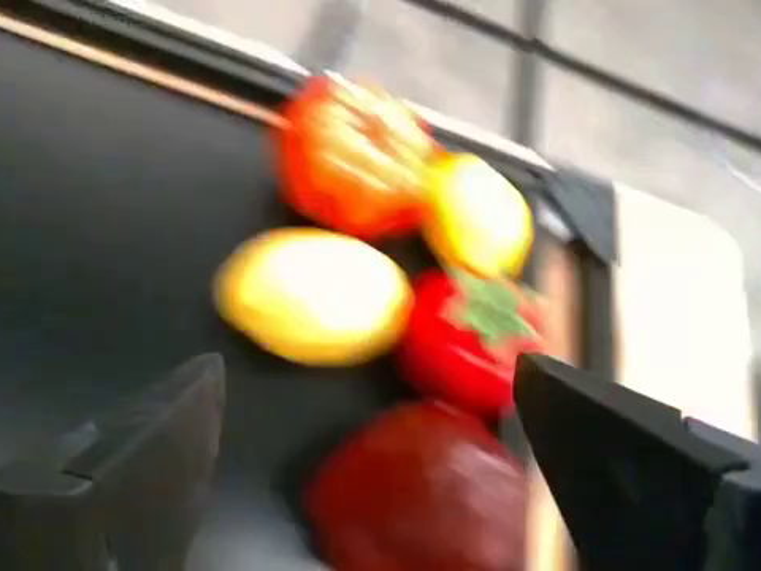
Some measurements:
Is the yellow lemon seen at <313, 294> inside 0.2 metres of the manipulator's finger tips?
Yes.
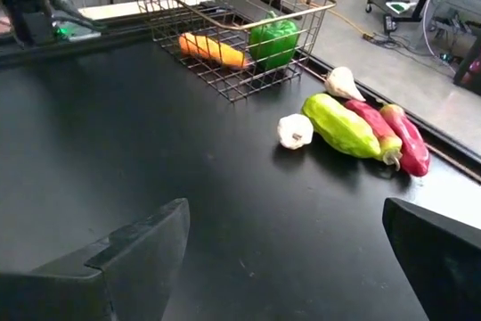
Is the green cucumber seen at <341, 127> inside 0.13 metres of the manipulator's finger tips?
No.
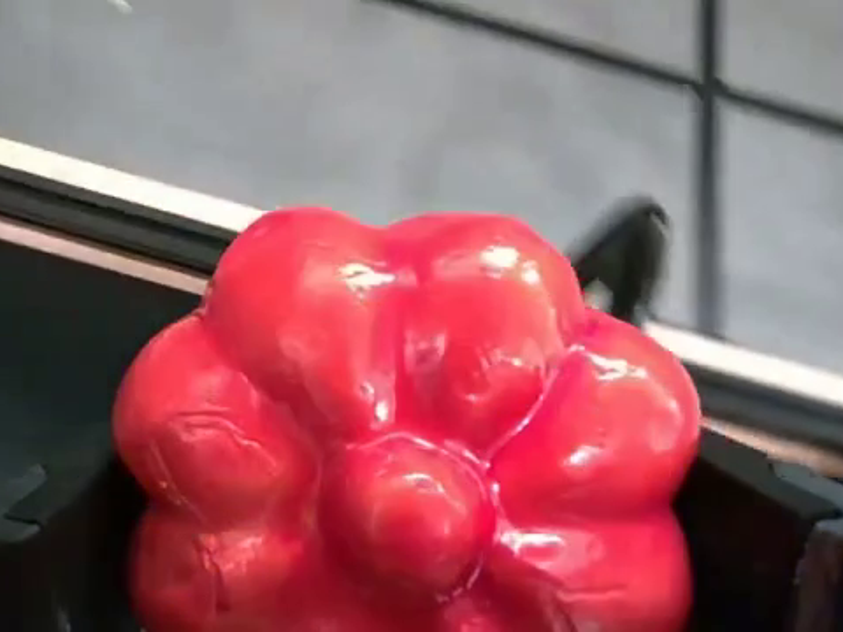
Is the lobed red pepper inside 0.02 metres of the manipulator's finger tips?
No.
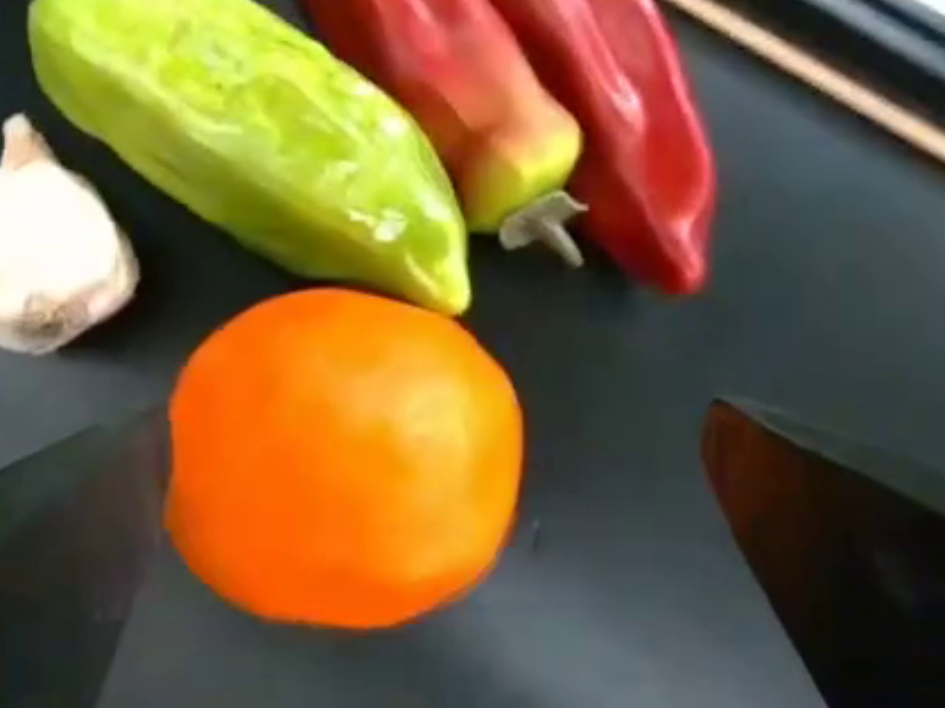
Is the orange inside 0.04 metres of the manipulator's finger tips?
Yes.
